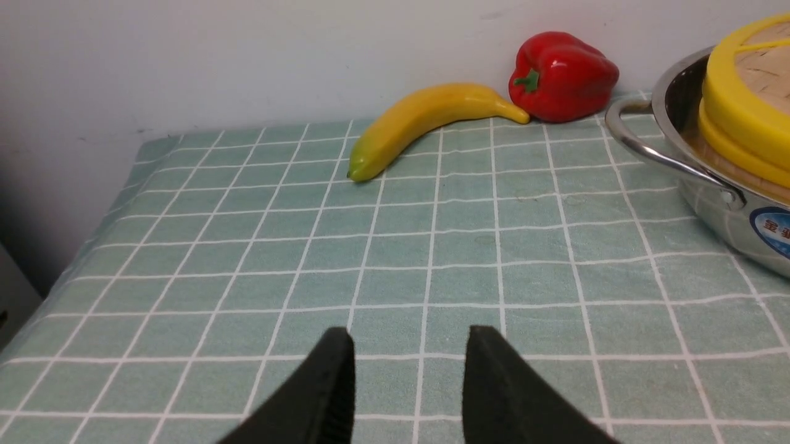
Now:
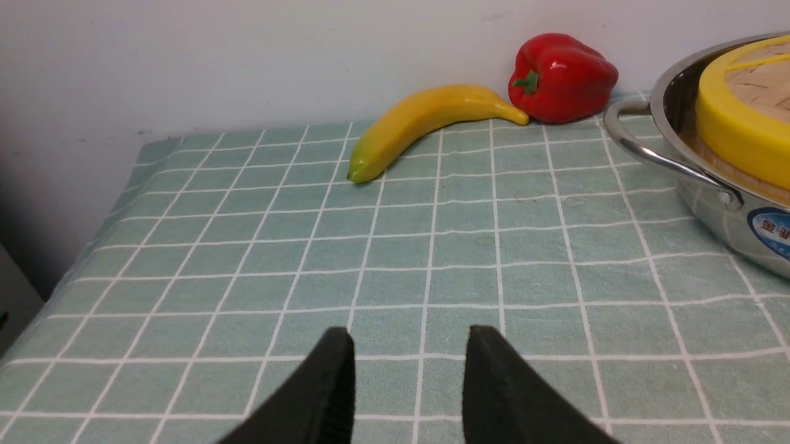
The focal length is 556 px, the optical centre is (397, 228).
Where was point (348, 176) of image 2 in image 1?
[348, 175]
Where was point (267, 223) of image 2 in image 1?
[267, 222]
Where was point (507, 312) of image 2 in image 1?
[508, 311]
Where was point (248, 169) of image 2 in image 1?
[248, 167]
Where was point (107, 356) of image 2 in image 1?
[106, 355]
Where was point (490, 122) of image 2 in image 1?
[490, 121]
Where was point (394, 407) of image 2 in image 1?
[394, 407]
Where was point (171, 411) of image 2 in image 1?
[171, 410]
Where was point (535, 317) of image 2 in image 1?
[536, 316]
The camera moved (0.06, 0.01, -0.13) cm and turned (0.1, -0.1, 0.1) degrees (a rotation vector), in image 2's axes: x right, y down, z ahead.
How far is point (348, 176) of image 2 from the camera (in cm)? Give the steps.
Match in image 1: (348, 175)
Lens distortion: small
With the camera's turn undone = (348, 175) rotated by (-0.1, 0.1, -0.1) degrees = (349, 176)
Shift in x = 349 − 348 = 1 px, too small to triangulate
Depth ≈ 45.8 cm
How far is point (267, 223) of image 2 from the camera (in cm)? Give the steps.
Match in image 1: (267, 222)
Lens distortion: small
With the camera's turn undone = (267, 222) rotated by (-0.1, 0.1, -0.1) degrees = (268, 223)
Shift in x = 268 − 267 = 1 px, too small to triangulate
Depth ≈ 43.4 cm
